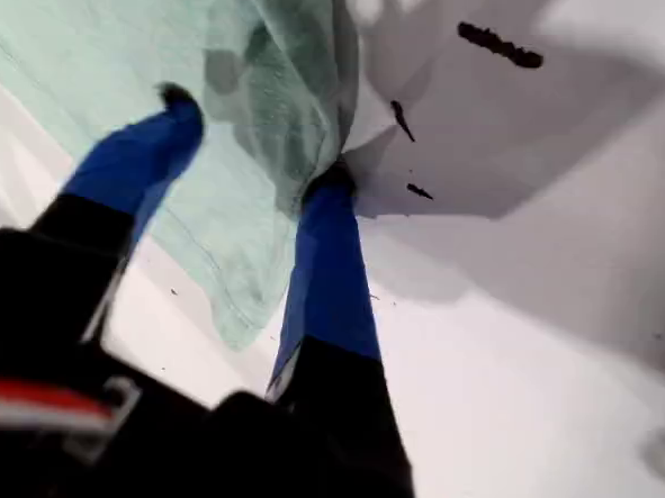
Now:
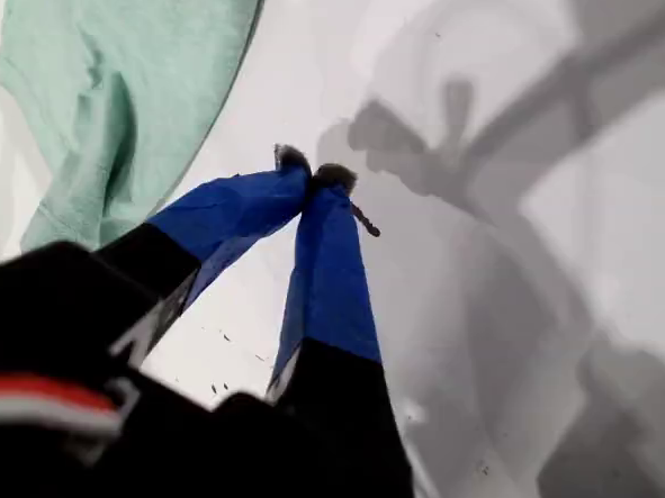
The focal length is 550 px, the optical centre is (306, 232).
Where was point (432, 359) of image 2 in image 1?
[612, 252]
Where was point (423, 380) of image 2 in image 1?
[603, 287]
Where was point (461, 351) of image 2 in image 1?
out of view
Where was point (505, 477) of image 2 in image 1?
out of view
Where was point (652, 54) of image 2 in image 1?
out of view
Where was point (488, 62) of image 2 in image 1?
out of view
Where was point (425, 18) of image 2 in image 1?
out of view
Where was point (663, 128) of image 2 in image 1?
out of view
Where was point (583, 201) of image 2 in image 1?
out of view
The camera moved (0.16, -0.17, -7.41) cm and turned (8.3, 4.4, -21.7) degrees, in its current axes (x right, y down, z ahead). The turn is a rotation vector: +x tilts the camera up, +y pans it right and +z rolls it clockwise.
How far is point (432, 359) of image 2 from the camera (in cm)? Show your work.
In image 1: (612, 252)
Lens distortion: small
Corrected for the turn = (612, 252) rotated by (-8.3, -4.4, 21.7) degrees = (525, 433)
Parallax in x = 525 − 432 = 93 px
Pixels from centre = 525 − 306 = 219 px
Depth = (focal length × move right − pixels from centre × move ahead) ÷ parallax = (550 × 0.16 − 219 × (-7.41)) ÷ 93 = (88 − (-1622.79)) ÷ 93 = 1710.79 ÷ 93 = 18.4 cm
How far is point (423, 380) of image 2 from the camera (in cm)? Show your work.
In image 1: (603, 287)
Lens distortion: small
Corrected for the turn = (603, 287) rotated by (-8.3, -4.4, 21.7) degrees = (506, 464)
Parallax in y = 464 − 380 = 84 px
Pixels from centre = 464 − 232 = 232 px
Depth = (focal length × move down − pixels from centre × move ahead) ÷ parallax = (550 × (-0.17) − 232 × (-7.41)) ÷ 84 = (-93.5 − (-1719.12)) ÷ 84 = 1625.62 ÷ 84 = 19.4 cm
